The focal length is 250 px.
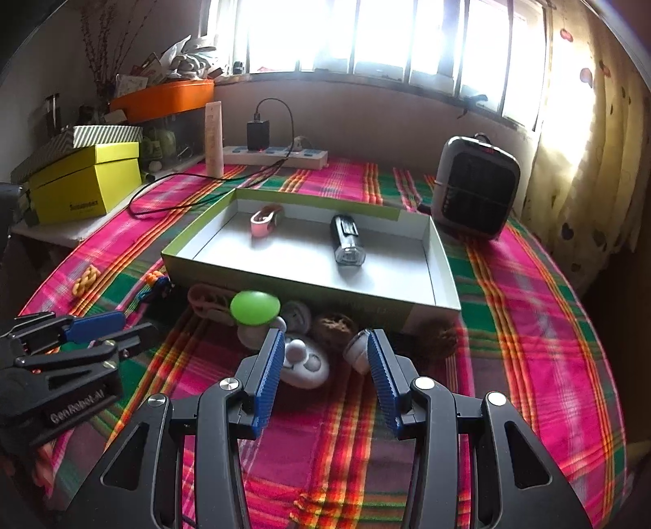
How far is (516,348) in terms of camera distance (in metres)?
0.17

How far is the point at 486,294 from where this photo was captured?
22.4 centimetres

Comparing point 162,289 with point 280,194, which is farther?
point 280,194

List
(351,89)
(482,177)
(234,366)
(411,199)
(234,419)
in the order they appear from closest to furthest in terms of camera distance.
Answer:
(234,419), (234,366), (482,177), (411,199), (351,89)

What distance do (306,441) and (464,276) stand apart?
227 mm

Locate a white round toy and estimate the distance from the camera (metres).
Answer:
[305, 360], 0.139 metres

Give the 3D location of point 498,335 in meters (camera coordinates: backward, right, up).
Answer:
(-0.183, 0.159, -0.057)

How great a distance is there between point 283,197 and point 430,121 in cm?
47.4

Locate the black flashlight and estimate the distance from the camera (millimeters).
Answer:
(348, 240), 235 millimeters

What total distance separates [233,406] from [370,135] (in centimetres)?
63.0

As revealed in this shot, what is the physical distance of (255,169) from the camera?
45.4 centimetres

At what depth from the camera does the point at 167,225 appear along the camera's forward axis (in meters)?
0.28

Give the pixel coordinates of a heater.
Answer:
[476,191]

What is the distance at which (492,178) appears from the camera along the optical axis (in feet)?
0.83

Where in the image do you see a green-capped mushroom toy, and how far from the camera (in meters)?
[254, 311], 0.153 meters

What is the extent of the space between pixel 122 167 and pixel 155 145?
0.506ft

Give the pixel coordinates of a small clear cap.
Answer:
(356,350)

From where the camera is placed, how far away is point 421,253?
264 millimetres

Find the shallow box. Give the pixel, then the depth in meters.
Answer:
(309,291), 0.172 meters

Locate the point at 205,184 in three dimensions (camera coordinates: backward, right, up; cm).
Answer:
(-38.8, -20.8, 15.6)

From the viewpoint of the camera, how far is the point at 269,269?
0.23m

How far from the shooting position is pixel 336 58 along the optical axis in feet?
1.52

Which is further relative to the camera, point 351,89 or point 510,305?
point 351,89
